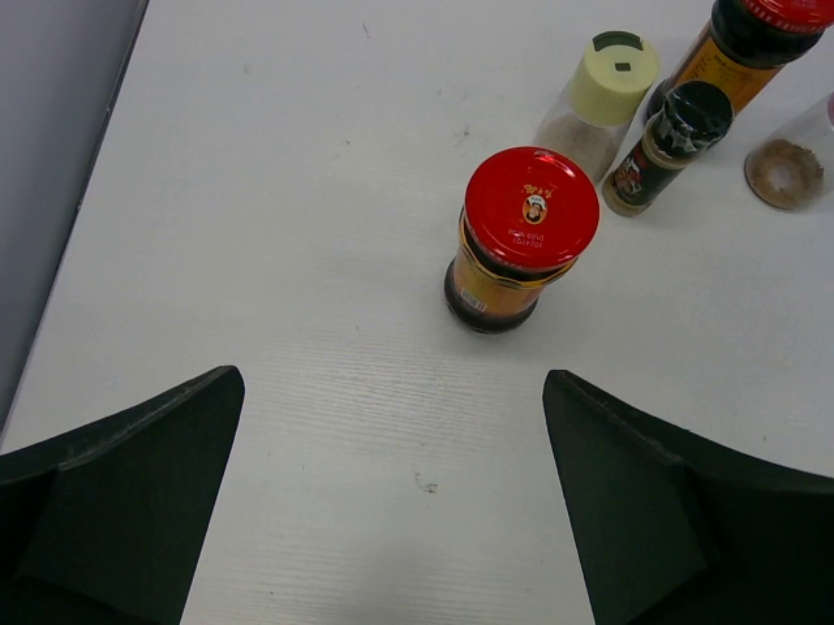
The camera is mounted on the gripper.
Centering the tool tip on the red-lidded jar at <531, 207> calls for a sideways translation of 2.4 in right.
Ignoring sideways offset, the red-lidded jar at <531, 207> is ahead of the fingertips along the gripper's axis by 4.4 in.
